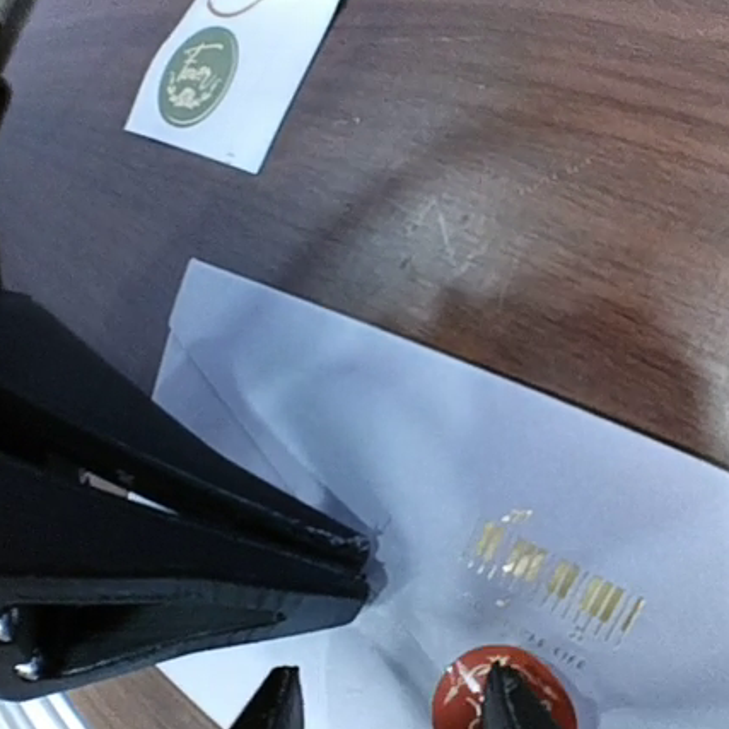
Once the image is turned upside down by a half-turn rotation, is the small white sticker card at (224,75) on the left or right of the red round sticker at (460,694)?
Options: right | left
right
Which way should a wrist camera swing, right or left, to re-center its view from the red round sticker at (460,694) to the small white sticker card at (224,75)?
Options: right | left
left
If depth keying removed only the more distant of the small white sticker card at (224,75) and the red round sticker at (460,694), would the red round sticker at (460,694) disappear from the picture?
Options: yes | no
no
